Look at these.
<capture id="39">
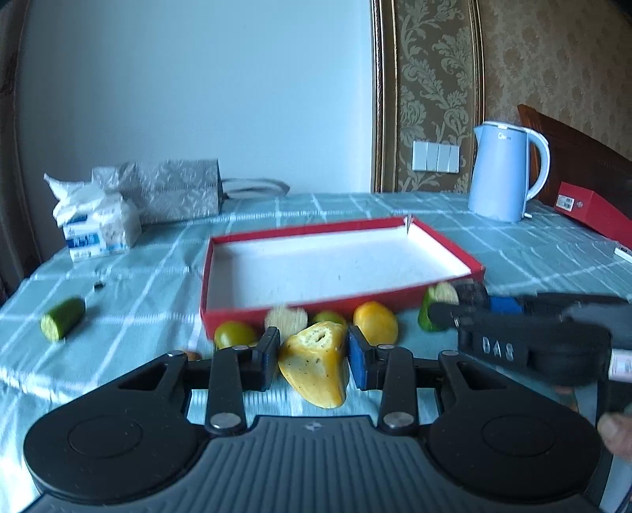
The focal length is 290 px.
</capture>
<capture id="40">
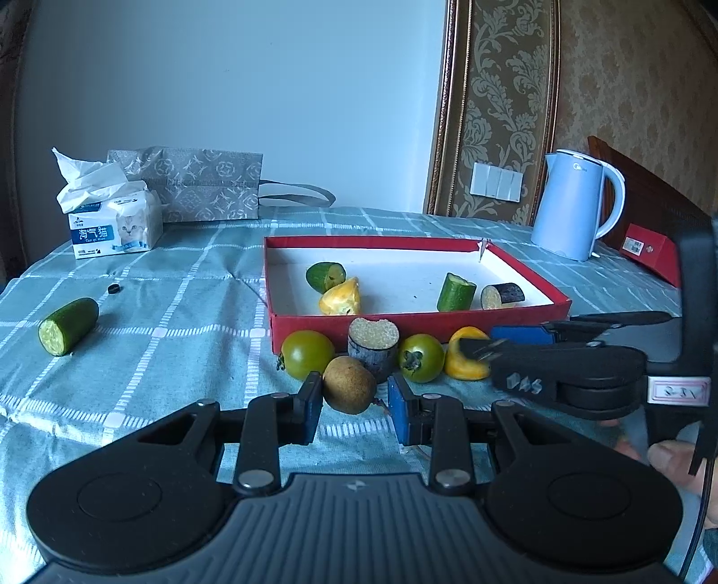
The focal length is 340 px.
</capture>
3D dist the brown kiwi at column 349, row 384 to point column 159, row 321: 21.3cm
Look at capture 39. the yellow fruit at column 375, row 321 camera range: 24.8cm
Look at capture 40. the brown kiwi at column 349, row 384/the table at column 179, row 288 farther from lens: the table
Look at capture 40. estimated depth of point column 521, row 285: 40.0cm
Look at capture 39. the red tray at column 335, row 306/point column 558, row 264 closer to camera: the red tray at column 335, row 306
